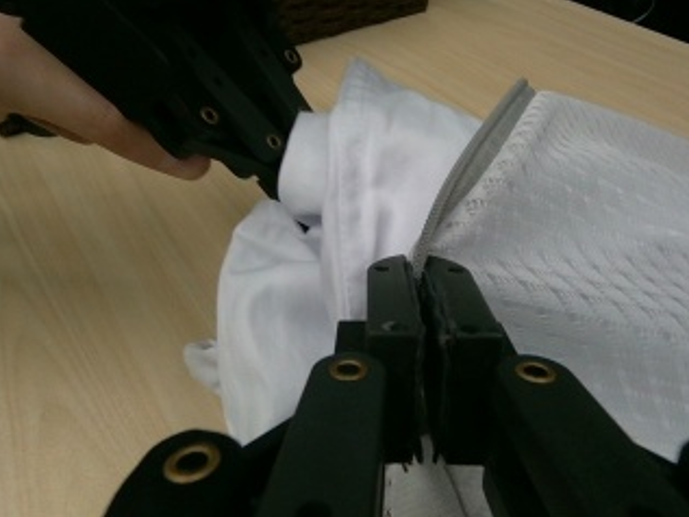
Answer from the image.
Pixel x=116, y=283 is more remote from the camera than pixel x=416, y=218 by 9.4 cm.
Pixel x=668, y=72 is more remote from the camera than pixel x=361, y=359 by 29.7 cm.
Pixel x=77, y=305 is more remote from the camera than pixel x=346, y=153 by 8.7 cm.
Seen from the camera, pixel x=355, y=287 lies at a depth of 14.1 cm.
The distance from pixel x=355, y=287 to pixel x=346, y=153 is 4.3 cm.
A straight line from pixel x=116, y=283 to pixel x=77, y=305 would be 2.0 cm long.
